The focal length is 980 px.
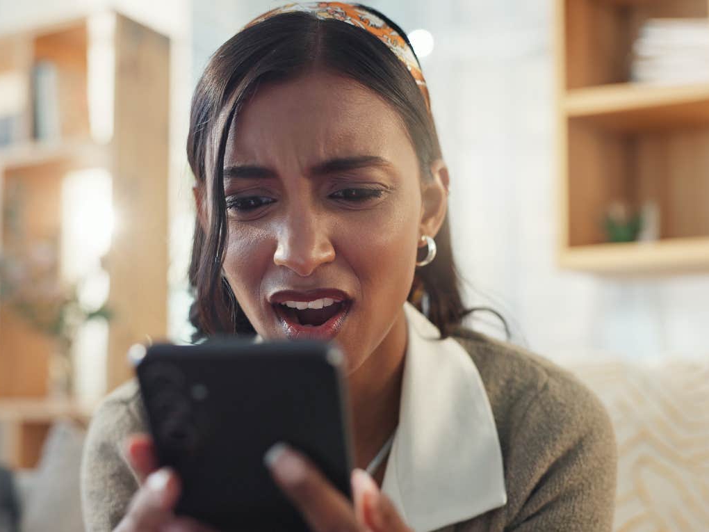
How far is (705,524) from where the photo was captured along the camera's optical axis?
119cm

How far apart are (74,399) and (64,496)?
1.12 m

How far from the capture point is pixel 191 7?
3792 mm

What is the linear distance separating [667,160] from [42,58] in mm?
2257

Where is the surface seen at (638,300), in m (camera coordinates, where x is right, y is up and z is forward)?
(0.88, -0.11, 3.04)

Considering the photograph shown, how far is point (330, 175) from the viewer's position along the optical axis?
36.6 inches

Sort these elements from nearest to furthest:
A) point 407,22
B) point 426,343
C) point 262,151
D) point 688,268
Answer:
point 262,151 < point 426,343 < point 688,268 < point 407,22

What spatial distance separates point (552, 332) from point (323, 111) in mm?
2345

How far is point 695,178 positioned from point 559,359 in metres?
1.69

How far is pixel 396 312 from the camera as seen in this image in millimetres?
1004

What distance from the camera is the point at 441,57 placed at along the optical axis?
336 centimetres

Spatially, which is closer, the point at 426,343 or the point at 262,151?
the point at 262,151

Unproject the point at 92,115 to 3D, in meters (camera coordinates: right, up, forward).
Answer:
(-1.01, 0.58, 3.76)

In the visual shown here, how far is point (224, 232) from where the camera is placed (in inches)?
37.9

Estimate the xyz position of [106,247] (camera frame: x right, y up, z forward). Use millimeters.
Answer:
(-941, 71, 3697)

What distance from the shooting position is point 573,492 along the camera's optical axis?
3.29 ft

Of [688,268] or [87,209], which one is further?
[87,209]

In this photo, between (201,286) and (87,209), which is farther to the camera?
(87,209)

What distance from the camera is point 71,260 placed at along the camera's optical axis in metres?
3.78

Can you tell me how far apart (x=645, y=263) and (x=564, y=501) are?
1.83m

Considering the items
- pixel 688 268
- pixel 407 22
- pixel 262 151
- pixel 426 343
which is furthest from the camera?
pixel 407 22

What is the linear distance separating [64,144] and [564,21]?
175 cm

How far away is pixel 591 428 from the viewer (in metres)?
1.04
